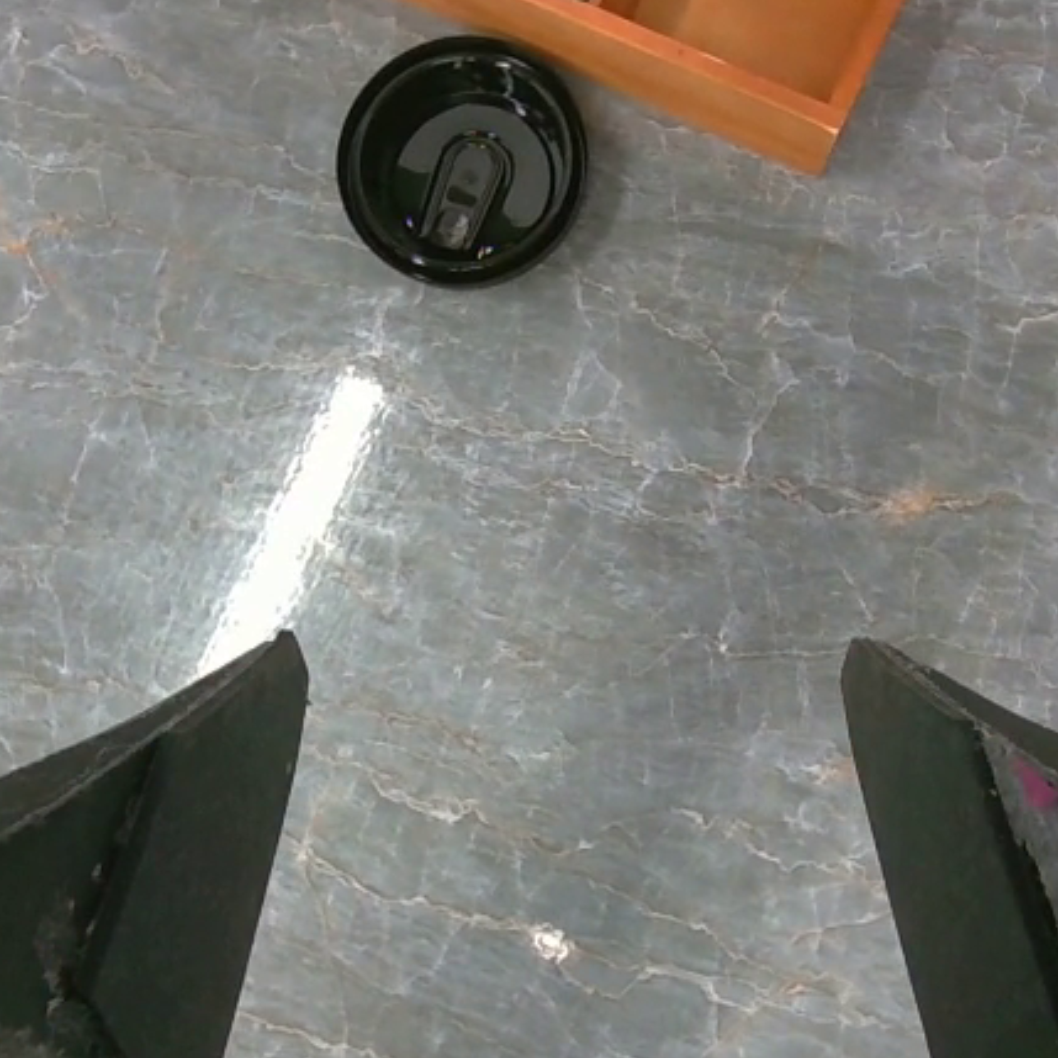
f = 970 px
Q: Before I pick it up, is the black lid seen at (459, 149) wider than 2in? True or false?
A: True.
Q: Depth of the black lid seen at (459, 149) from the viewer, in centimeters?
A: Around 35.7cm.
